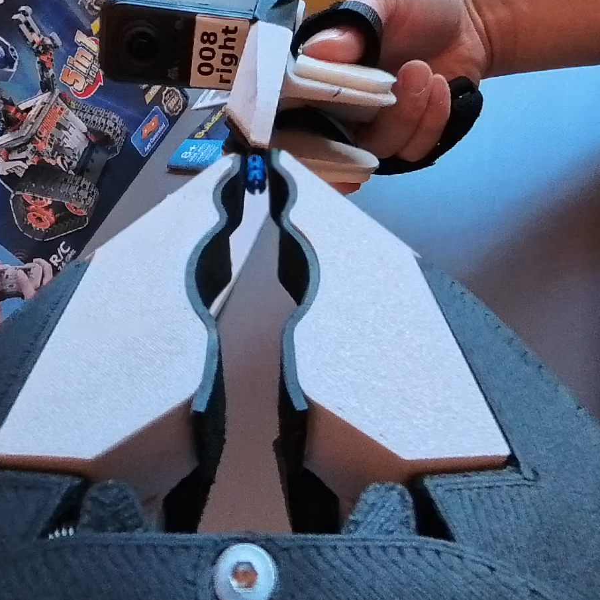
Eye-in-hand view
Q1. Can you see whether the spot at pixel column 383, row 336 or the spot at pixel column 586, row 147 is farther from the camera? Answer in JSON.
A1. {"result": "spot at pixel column 586, row 147"}

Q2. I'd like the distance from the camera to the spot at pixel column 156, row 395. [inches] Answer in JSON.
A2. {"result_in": 2.9}

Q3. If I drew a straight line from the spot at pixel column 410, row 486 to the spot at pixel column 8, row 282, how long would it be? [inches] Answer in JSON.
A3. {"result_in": 17.5}

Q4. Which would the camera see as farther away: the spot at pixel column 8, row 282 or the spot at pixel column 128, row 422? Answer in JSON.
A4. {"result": "spot at pixel column 8, row 282"}

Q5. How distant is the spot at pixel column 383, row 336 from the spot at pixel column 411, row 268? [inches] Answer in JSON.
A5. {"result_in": 0.7}

